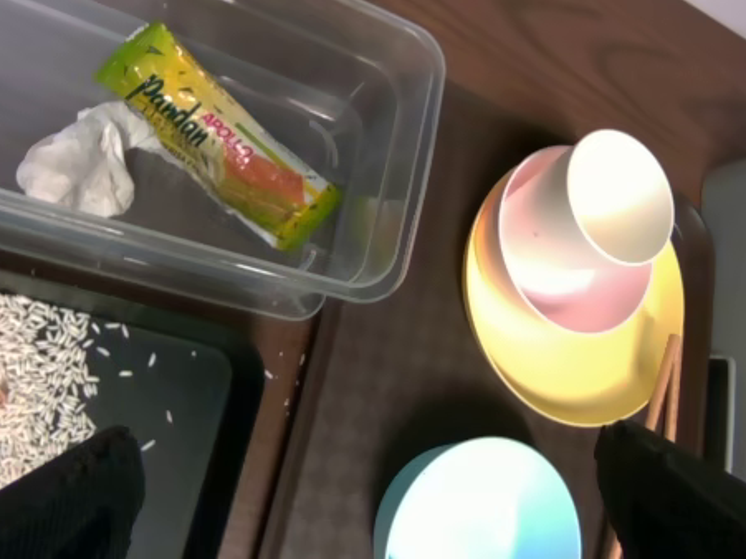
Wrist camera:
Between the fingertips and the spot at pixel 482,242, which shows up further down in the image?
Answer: In the image, the fingertips appear further down.
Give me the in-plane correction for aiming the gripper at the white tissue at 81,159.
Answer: Lining up the fingers on the white tissue at 81,159 means moving them 5.3 inches left and 0.2 inches up.
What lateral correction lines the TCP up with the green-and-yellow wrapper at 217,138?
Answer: The horizontal offset in the image from the tool tip to the green-and-yellow wrapper at 217,138 is 3.1 inches left.
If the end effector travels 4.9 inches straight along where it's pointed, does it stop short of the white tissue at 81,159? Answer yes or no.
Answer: yes
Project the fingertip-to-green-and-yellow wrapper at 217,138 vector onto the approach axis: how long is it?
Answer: The approach depth from the fingertips to the green-and-yellow wrapper at 217,138 is about 8.3 inches.
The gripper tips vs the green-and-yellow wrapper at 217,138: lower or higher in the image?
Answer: The gripper tips are lower in the image.
